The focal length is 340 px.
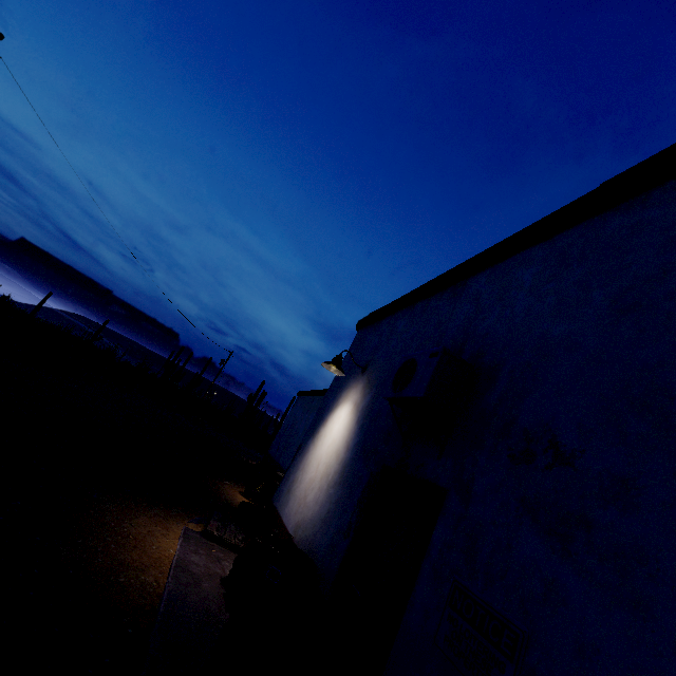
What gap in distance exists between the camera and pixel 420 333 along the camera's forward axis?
4789 mm

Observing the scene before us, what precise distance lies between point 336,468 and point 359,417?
79 cm

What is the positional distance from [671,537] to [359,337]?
6.19m

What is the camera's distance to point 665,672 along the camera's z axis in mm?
1258

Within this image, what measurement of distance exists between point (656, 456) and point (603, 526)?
16.7 inches

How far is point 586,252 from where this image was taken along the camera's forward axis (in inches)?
110

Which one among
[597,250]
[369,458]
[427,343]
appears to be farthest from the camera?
[427,343]

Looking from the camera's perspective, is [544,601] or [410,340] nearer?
[544,601]

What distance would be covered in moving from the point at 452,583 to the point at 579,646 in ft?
2.66

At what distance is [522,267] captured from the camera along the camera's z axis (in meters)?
3.49

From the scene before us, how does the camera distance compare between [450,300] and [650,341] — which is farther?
[450,300]

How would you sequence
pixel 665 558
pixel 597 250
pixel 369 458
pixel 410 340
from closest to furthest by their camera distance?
pixel 665 558 → pixel 597 250 → pixel 369 458 → pixel 410 340

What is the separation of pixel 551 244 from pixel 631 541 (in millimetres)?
2612

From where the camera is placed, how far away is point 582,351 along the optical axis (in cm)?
232

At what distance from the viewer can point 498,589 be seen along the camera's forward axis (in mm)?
1949

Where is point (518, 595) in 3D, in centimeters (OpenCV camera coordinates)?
(98, 140, 184)

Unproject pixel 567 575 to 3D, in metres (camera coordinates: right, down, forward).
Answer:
(1.15, 1.19, 1.69)

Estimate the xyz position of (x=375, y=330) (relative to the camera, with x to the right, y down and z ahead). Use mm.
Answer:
(751, -159, 6766)

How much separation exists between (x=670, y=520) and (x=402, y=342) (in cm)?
380

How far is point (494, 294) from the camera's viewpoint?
367 centimetres

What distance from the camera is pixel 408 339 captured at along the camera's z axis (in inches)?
199

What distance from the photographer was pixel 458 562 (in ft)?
7.44
